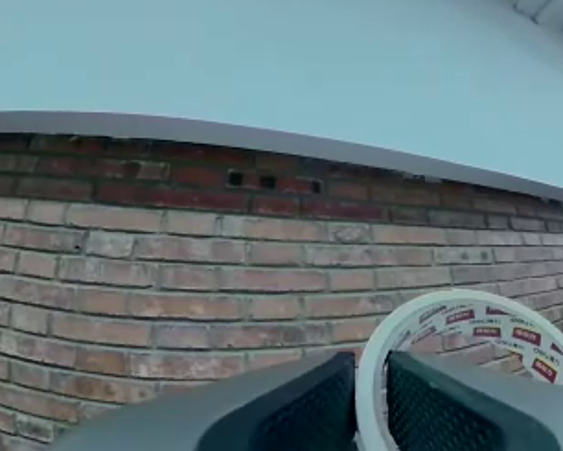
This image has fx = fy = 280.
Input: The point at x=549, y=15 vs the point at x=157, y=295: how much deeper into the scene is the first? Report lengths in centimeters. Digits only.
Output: 43.3
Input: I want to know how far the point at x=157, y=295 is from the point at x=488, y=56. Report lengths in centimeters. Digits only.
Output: 141.7
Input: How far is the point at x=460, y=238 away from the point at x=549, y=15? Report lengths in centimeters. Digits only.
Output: 201.4
